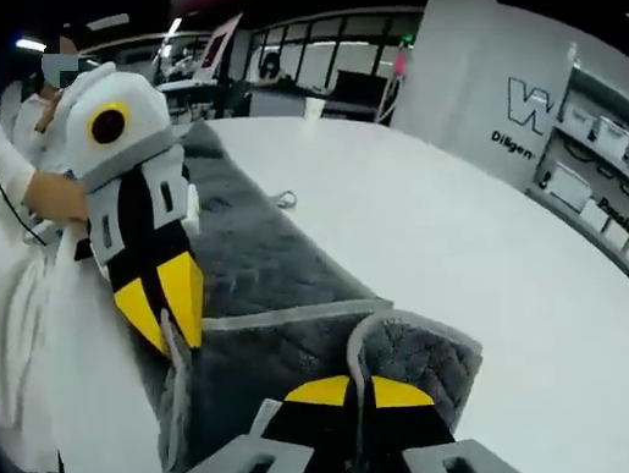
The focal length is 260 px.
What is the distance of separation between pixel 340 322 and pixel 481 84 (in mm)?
2892

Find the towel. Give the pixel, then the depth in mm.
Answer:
(266, 275), 194 mm

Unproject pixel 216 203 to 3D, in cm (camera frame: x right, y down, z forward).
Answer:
(-11.1, -3.8, 27.8)

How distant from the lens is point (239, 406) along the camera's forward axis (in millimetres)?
110

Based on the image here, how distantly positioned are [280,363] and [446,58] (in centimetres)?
300.9

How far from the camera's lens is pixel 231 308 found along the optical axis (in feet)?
0.531

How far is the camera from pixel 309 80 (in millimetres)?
4421

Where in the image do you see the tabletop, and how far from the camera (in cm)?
[484, 267], 26.2 cm

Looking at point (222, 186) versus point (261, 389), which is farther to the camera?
point (222, 186)

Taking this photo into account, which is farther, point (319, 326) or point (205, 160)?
point (205, 160)

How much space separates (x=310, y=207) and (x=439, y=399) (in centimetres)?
25.1

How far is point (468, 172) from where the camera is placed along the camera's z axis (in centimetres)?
70.5

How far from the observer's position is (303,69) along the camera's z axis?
4443 mm

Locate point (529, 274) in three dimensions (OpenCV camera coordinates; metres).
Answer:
(0.296, 0.047, 0.266)

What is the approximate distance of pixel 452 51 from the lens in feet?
6.250

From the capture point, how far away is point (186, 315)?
0.116 m

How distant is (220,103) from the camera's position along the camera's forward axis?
34.44 inches

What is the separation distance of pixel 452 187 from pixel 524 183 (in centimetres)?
221.7

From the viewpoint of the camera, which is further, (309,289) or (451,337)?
(309,289)
